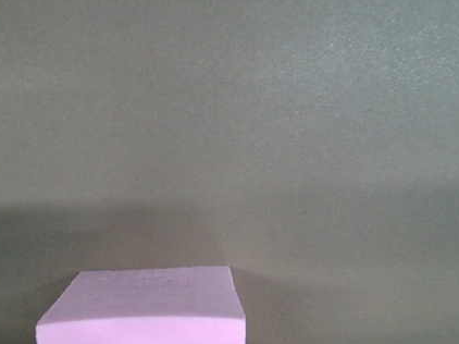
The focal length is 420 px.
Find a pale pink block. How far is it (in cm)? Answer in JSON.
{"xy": [126, 331], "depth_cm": 12.0}
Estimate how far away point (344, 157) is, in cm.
16.7
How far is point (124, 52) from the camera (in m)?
0.166
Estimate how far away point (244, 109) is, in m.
0.167
